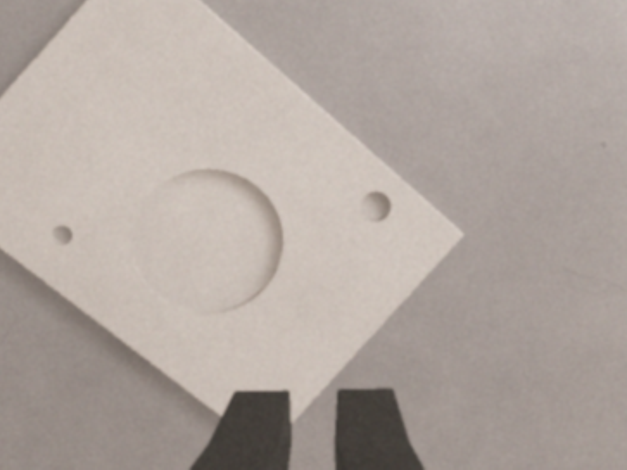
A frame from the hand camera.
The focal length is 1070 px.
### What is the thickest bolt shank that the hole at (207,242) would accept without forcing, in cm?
5 cm

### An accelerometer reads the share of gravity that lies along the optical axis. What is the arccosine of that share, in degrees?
16°

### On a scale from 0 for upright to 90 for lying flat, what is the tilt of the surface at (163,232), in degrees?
90°

